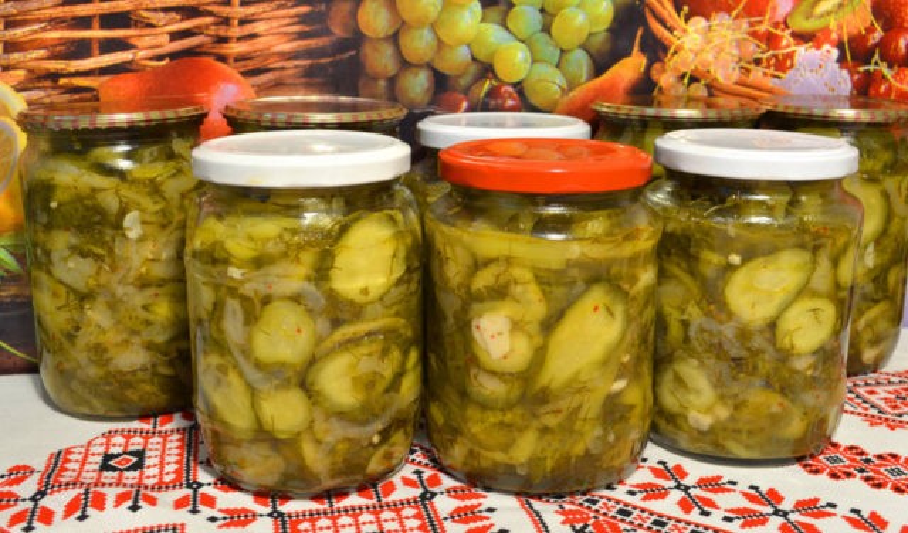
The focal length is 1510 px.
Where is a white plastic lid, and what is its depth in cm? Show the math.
Position in the image: (300, 158)
Opposite edges: (192, 160), (407, 158)
Span in pixels = sqrt((407 - 192)^2 + (160 - 158)^2) = 215 px
Physical span: about 8.5 cm
Depth = focal length * physical span / span in pixels = 1510 * 8.5 / 215 = 59.7 cm
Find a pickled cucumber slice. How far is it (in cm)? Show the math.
Position in the image: (585, 338)
Opposite edges: (548, 389), (619, 289)
Span in pixels = sqrt((619 - 548)^2 + (389 - 289)^2) = 123 px
Physical span: about 4.9 cm
Depth = focal length * physical span / span in pixels = 1510 * 4.9 / 123 = 60.2 cm
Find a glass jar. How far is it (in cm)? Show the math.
Position in the image: (305, 306)
Opposite edges: (300, 131), (308, 491)
Span in pixels = sqrt((308 - 300)^2 + (491 - 131)^2) = 360 px
Physical span: about 14.5 cm
Depth = focal length * physical span / span in pixels = 1510 * 14.5 / 360 = 60.8 cm
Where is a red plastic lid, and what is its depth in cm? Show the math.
Position in the image: (544, 166)
Opposite edges: (439, 163), (651, 166)
Span in pixels = sqrt((651 - 439)^2 + (166 - 163)^2) = 212 px
Physical span: about 8.4 cm
Depth = focal length * physical span / span in pixels = 1510 * 8.4 / 212 = 59.8 cm
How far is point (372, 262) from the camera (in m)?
0.607
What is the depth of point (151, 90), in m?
0.753
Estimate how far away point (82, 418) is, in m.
0.706
